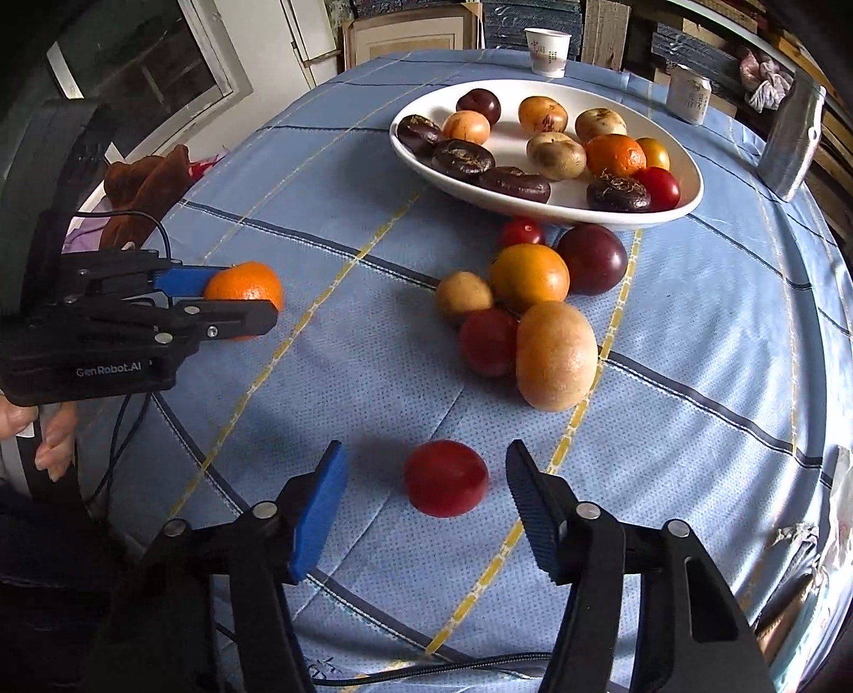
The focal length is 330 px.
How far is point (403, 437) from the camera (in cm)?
14.9
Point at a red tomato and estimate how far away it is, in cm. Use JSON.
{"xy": [445, 478], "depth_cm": 11.3}
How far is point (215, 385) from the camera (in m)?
0.178
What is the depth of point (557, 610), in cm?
10.4
